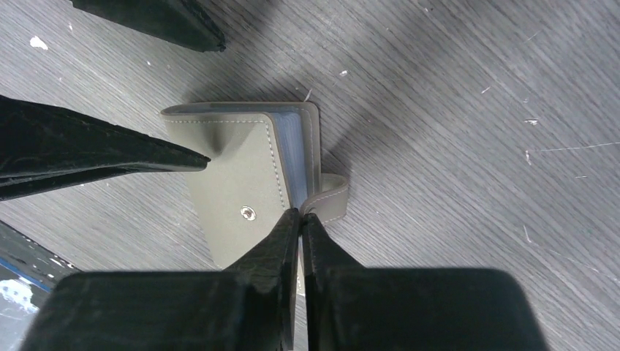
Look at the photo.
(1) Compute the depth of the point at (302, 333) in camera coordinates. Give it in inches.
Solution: approximately 10 inches
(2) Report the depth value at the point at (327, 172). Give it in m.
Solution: approximately 0.18 metres
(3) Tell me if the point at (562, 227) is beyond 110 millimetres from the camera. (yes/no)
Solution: yes
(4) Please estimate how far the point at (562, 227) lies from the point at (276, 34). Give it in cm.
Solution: approximately 17 centimetres
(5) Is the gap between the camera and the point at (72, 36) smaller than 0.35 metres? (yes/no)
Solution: yes
